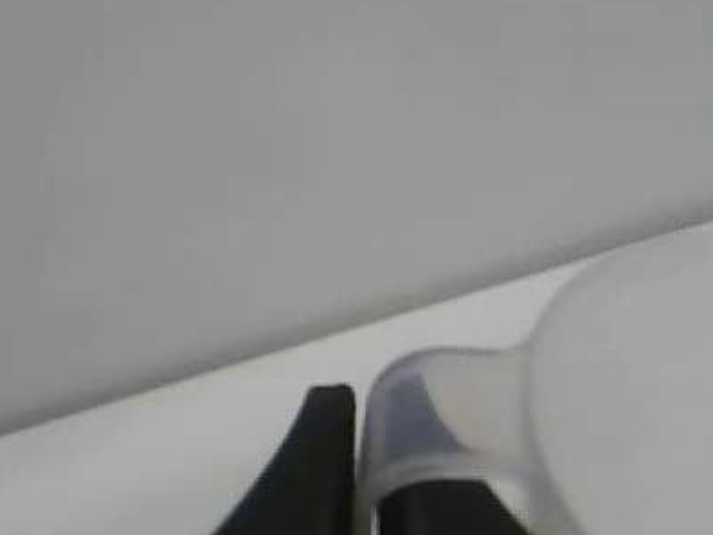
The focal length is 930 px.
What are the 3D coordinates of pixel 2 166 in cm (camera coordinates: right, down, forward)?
(-12.1, -3.5, 32.1)

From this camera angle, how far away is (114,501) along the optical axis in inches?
14.41

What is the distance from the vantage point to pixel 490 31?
13.60 inches

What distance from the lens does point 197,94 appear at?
332 mm

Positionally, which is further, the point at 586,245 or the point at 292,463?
the point at 586,245

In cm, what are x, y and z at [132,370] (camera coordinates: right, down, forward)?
(-9.7, 4.4, 40.5)

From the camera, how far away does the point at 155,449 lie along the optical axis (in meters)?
0.380

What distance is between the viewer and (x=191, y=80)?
0.328 meters

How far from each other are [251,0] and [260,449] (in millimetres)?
172

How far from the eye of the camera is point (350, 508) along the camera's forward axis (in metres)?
0.097

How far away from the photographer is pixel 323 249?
1.285 ft

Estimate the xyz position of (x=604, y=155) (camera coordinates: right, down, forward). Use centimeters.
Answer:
(10.6, -4.8, 39.6)

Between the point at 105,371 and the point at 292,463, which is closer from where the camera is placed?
the point at 292,463

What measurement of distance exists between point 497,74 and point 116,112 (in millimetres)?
144

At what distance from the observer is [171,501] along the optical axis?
36.1 cm

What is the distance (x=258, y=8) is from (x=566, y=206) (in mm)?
168

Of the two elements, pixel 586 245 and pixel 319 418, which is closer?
pixel 319 418

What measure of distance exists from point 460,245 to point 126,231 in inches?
5.62

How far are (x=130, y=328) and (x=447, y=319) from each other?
5.29 inches

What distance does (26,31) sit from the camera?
0.955 feet
